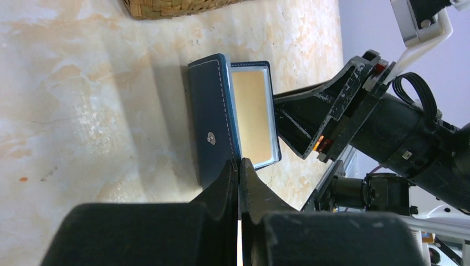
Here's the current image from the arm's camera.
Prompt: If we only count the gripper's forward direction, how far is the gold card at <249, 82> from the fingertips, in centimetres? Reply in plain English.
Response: It's 9.6cm.

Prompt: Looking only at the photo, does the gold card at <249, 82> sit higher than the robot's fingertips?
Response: Yes.

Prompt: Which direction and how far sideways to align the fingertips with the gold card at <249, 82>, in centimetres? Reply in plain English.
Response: It comes to 0.9cm right.

